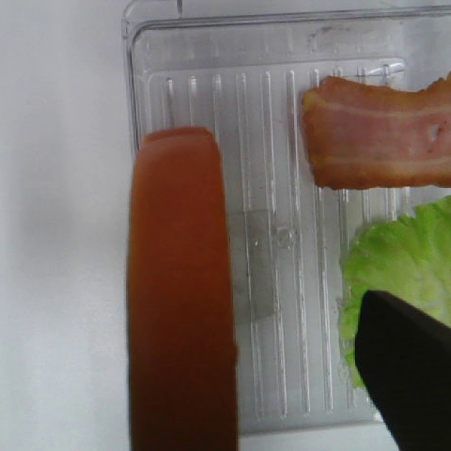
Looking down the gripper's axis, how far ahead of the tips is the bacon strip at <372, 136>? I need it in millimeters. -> About 103 millimeters.
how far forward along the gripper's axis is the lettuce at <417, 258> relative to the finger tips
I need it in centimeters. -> About 8.2 centimeters.
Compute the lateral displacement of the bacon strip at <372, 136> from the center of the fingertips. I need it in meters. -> Right: 0.091 meters.
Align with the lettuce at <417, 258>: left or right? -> Right.
